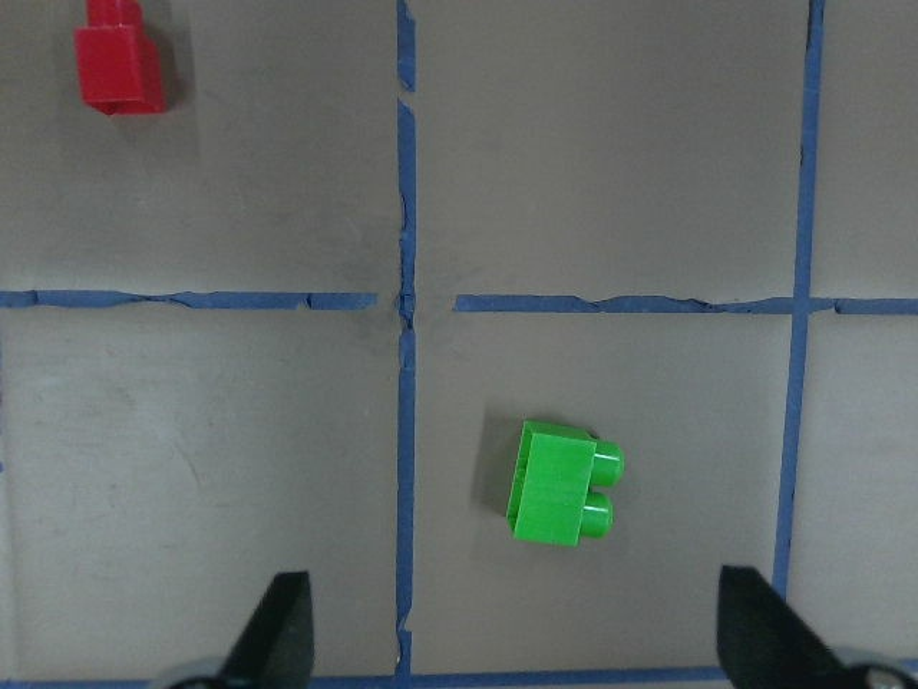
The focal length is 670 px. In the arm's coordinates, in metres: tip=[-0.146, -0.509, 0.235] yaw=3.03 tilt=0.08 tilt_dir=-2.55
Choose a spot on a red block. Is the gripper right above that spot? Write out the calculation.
Red block: at (116, 56)
Spot straight below the gripper: (459, 417)
Error right in the image ≈ -0.171 m
Error up in the image ≈ 0.197 m
Image right, in the arm's axes = (cos(yaw), sin(yaw)) = (cos(3.03), sin(3.03)) = (-0.994, 0.111)
Image up, in the arm's axes = (-sin(yaw), cos(yaw)) = (-0.111, -0.994)
Move = error right * image right + error up * image up = -0.171 * (-0.994, 0.111) + 0.197 * (-0.111, -0.994) = (0.148, -0.215) m
New position = tip + move = (-0.146, -0.509) + (0.148, -0.215) = (0.002, -0.724) m
Distance to move = sqrt(0.148^2 + (-0.215)^2) = 0.261 m
Lined up (within 0.02 m)? 0.261 >= 0.02, so no
